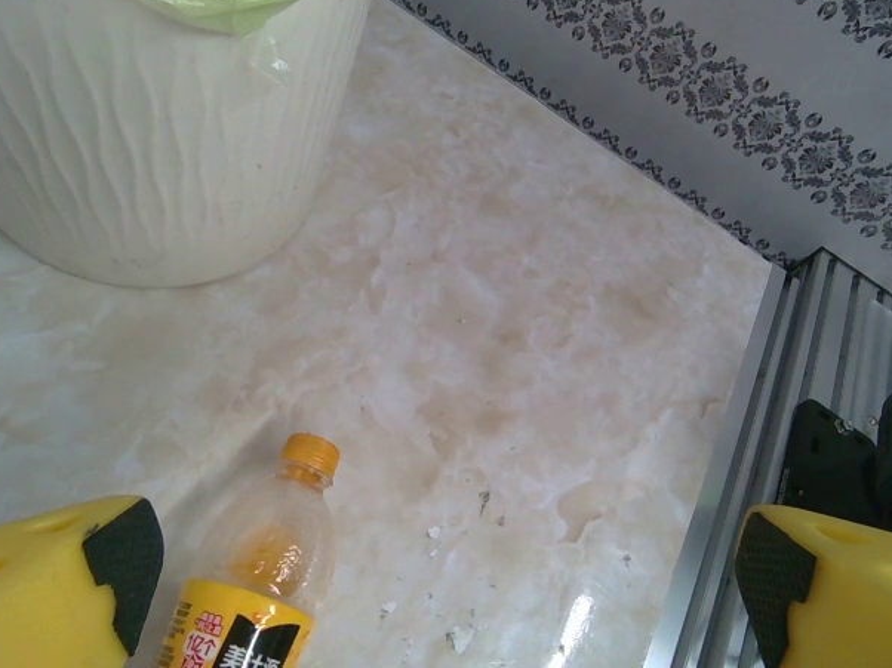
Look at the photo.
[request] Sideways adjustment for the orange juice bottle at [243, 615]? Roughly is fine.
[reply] Left: 83mm
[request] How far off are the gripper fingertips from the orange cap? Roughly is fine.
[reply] About 220mm
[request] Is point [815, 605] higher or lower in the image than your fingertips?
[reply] Lower
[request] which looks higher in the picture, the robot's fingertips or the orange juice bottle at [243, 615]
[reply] The robot's fingertips
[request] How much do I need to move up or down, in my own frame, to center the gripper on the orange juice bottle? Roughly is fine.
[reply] Down: 142mm
